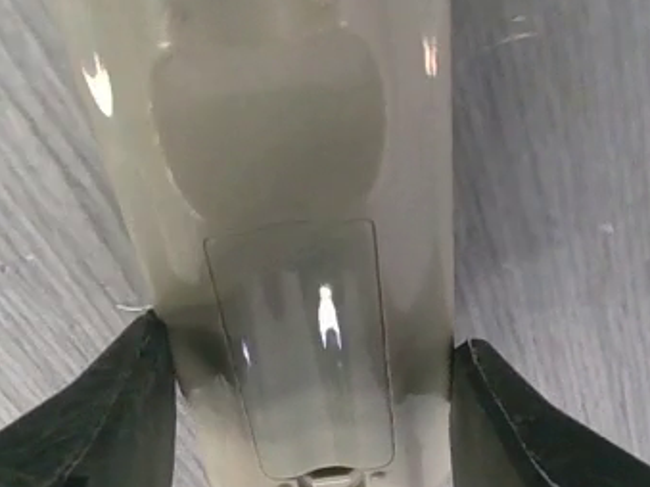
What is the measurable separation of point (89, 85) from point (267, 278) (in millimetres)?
37

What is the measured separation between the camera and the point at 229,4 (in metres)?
0.098

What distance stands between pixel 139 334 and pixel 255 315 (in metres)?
0.018

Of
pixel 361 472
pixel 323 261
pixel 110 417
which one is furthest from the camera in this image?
pixel 361 472

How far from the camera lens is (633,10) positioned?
0.398 ft

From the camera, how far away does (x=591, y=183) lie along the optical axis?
5.57 inches

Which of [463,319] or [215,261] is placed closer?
[215,261]

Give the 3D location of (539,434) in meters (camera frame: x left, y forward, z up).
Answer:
(-0.024, 0.093, -0.022)

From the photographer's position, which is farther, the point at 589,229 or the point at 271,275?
the point at 589,229

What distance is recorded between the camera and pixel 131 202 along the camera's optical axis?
119 millimetres

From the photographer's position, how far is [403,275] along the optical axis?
12.5 cm

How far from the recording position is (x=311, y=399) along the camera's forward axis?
13.6 cm

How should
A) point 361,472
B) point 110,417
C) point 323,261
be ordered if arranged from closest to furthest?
point 110,417
point 323,261
point 361,472

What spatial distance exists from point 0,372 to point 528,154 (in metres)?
0.109

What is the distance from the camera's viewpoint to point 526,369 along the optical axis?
0.564ft

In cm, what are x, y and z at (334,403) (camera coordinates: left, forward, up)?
(-0.2, 13.7, -2.6)

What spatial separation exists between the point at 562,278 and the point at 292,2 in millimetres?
83

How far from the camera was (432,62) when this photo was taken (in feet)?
0.354

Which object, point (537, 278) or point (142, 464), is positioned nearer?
point (142, 464)

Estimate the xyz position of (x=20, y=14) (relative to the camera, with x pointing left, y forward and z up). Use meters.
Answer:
(0.043, 0.117, 0.032)

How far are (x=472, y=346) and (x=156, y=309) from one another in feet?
0.165

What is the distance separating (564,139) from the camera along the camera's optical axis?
0.135 metres

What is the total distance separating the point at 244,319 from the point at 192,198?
0.074 ft
